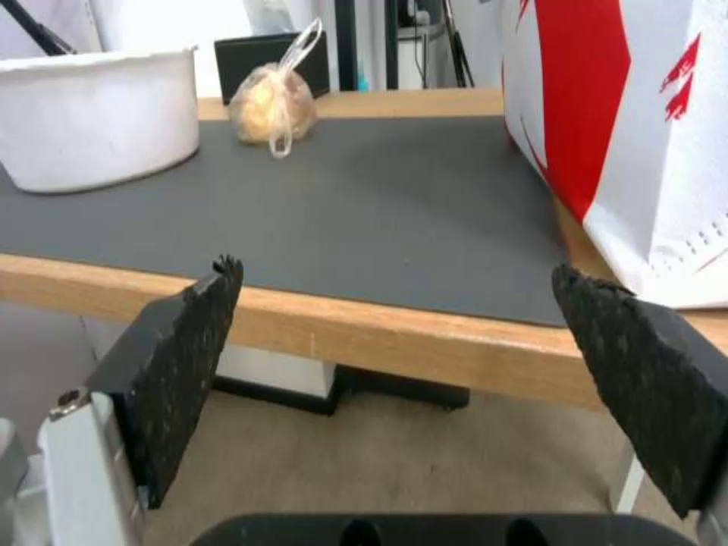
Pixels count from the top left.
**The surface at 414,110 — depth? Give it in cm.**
Looks like 60 centimetres.

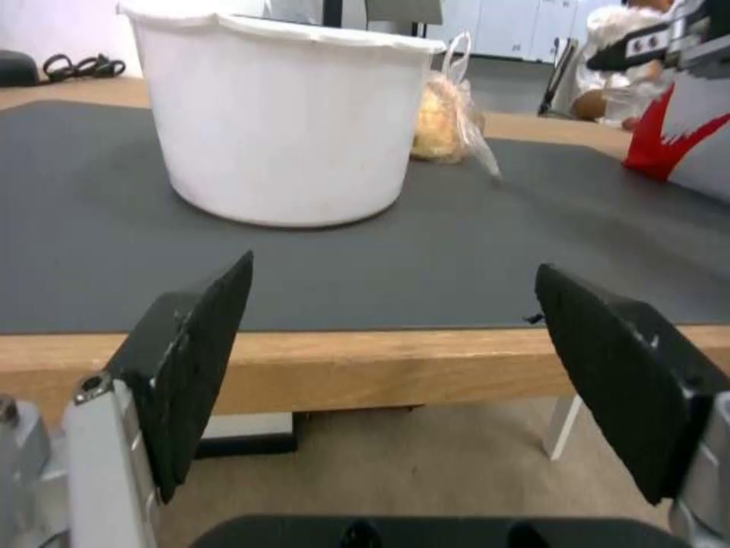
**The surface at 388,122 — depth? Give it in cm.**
Looks like 26 centimetres.

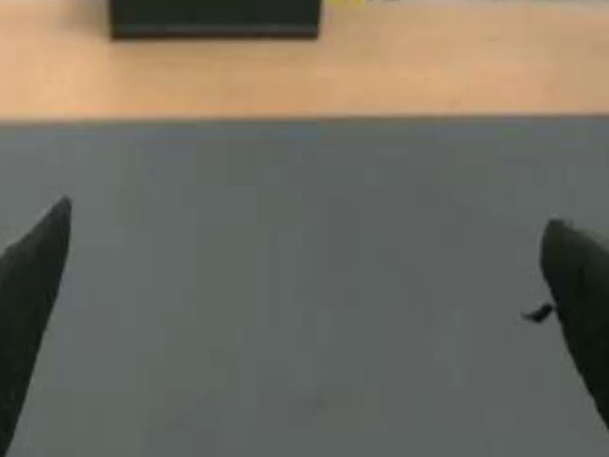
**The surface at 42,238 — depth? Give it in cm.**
Looks like 11 centimetres.

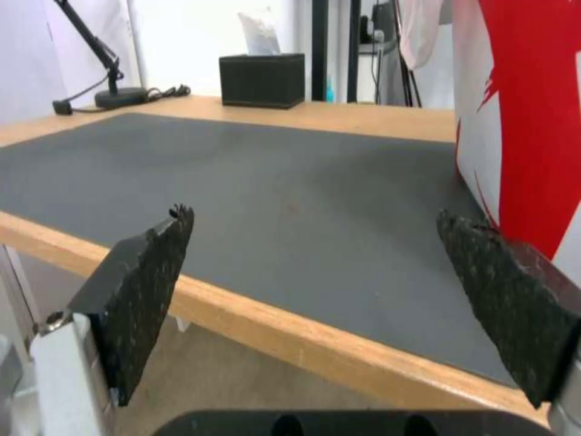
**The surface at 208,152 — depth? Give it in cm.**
Looks like 51 centimetres.

